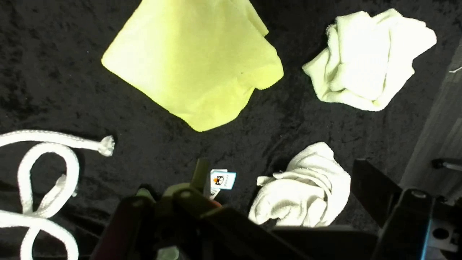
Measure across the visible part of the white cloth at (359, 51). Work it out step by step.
Physical span ≈ 13.0 cm
Opposite edges: (327, 28), (404, 84)
Apparent span = √((404 − 327)² + (84 − 28)²) = 95 px
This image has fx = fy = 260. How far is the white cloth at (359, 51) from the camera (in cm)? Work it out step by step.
Depth = focal length × physical span ÷ apparent span = 260 × 13.0 ÷ 95 = 35.6 cm
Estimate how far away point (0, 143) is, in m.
0.334
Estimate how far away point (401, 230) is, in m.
0.086
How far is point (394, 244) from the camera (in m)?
0.077
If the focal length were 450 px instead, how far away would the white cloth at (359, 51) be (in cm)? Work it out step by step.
Depth = focal length × physical span ÷ apparent span = 450 × 13.0 ÷ 95 = 61.6 cm
